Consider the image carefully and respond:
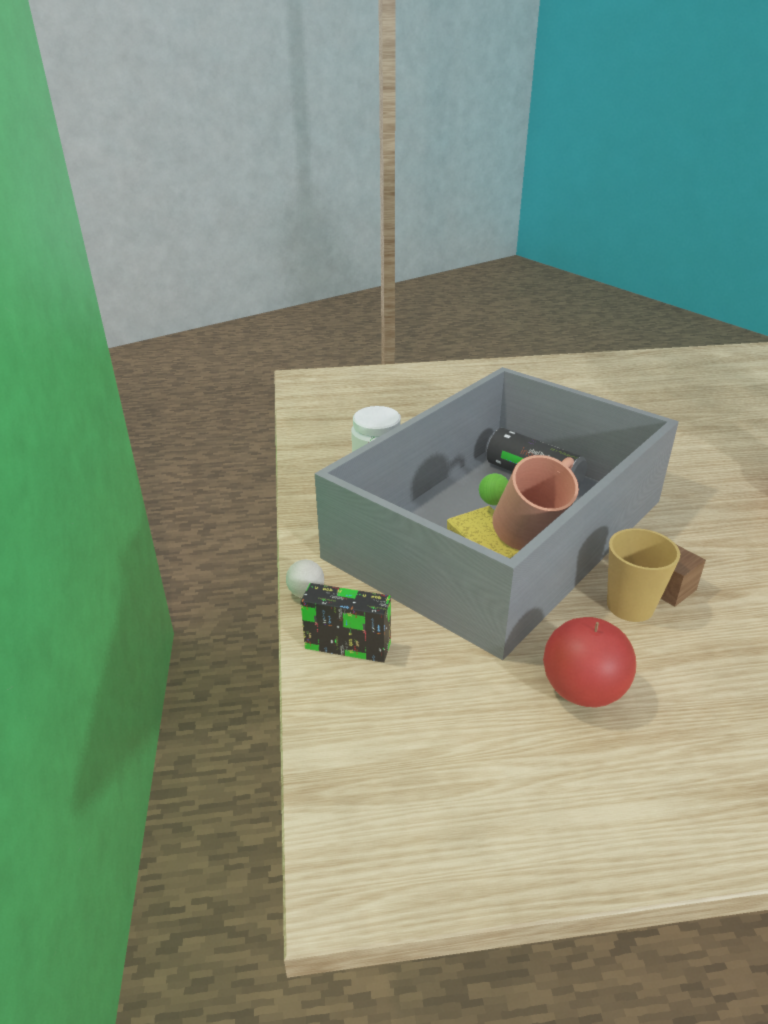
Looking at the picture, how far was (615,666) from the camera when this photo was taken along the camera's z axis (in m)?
0.655

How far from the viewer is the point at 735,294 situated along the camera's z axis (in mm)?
3214

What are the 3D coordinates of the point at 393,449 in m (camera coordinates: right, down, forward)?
(0.012, -0.077, 0.905)

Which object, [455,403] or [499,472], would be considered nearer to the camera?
[455,403]

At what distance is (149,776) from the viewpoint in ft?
4.428

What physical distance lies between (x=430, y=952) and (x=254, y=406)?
89.15 inches

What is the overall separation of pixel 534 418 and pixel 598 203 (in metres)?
3.052

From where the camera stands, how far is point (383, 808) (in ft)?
2.009

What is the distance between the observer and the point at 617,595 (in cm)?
78.4

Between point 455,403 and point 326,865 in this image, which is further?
point 455,403

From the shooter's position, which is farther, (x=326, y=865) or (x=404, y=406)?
(x=404, y=406)

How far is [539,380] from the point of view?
101.9 cm

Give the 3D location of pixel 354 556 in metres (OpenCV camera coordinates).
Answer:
(-0.034, 0.051, 0.840)

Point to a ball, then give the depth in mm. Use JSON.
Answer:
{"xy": [492, 488], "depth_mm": 872}

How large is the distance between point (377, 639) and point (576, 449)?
0.455 metres

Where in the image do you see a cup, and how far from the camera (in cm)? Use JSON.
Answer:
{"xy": [635, 582], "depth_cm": 75.7}

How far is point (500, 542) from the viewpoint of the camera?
0.861m

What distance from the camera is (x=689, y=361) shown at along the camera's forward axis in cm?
136.8

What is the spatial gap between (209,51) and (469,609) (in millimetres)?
2853
